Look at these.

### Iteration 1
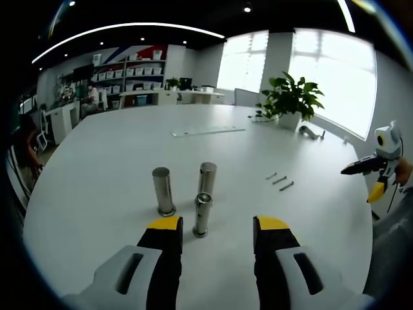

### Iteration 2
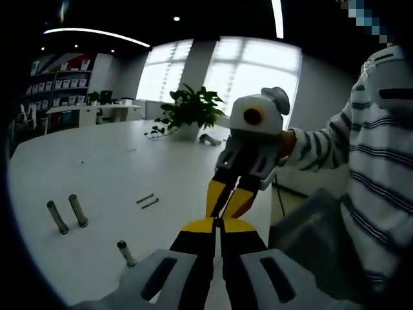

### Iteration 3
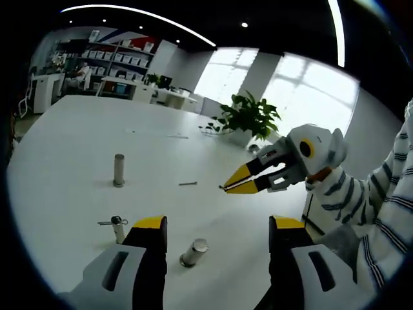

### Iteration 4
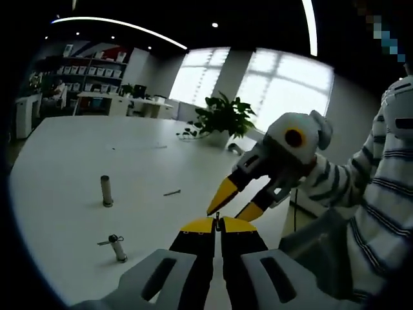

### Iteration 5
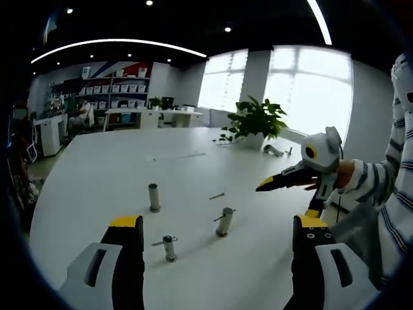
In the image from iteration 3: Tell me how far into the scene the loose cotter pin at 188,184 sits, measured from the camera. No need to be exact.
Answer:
33 cm
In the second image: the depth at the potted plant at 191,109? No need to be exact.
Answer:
80 cm
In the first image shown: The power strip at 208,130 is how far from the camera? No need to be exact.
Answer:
47 cm
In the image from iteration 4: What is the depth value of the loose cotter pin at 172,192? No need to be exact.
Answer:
33 cm
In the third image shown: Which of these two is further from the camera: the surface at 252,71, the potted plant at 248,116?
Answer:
The surface at 252,71
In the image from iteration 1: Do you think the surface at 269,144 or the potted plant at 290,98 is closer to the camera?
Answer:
The surface at 269,144
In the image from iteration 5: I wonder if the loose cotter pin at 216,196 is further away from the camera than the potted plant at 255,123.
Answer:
Nope
